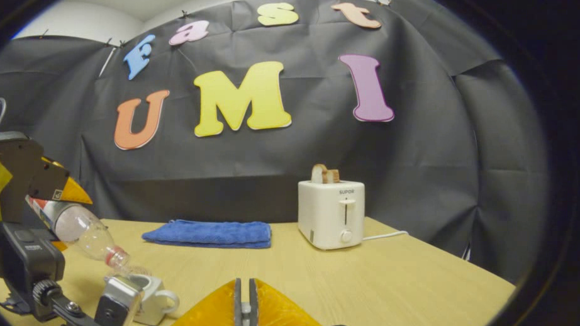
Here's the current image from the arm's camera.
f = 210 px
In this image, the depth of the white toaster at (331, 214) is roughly 0.41 metres.
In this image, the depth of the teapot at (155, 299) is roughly 0.13 metres.
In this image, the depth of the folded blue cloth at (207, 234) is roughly 0.45 metres.
